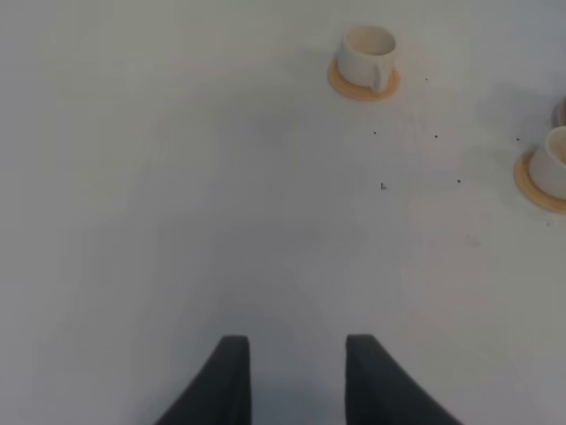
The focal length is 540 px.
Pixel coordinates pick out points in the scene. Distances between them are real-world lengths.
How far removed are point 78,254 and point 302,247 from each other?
179 mm

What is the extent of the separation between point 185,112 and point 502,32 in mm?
382

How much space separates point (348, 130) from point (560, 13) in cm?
34.5

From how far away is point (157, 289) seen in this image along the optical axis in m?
0.410

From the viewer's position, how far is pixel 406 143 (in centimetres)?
51.6

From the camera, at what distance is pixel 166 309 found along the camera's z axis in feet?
1.314

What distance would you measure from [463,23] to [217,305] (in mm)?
460

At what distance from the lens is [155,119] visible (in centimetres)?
52.7

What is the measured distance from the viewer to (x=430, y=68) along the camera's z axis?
23.20 inches

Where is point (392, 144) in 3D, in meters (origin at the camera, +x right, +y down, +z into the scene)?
(0.105, -0.062, 0.514)

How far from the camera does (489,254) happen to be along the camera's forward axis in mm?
436

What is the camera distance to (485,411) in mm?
358

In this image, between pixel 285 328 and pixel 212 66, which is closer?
pixel 285 328

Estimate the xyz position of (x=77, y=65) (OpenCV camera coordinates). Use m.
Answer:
(-0.217, -0.153, 0.576)

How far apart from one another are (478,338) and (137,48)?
1.488ft

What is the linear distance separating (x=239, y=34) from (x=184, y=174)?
0.721ft

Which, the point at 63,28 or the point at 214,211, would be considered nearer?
the point at 214,211

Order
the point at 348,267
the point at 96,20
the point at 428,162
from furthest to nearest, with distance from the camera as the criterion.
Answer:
the point at 96,20 → the point at 428,162 → the point at 348,267

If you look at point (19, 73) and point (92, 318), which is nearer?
point (92, 318)

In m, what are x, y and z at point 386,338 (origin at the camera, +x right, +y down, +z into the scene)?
(0.075, 0.093, 0.388)

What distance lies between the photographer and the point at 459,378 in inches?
14.65

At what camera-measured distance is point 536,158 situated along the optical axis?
1.571 feet

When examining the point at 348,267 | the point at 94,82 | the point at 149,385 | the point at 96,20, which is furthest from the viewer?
the point at 96,20
